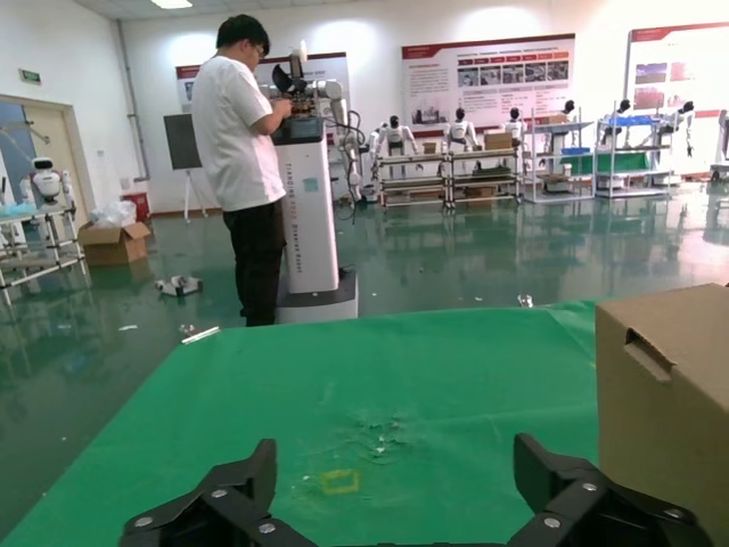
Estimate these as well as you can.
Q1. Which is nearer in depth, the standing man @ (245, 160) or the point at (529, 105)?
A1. The standing man @ (245, 160).

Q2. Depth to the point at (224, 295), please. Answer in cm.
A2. Roughly 361.7 cm.

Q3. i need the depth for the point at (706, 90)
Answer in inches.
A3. Roughly 238.0 in.

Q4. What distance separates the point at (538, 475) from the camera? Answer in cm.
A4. Roughly 15.6 cm.

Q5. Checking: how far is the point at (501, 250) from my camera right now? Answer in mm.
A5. Roughly 4034 mm.

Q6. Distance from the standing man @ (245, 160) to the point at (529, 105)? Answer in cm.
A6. Roughly 559.7 cm.

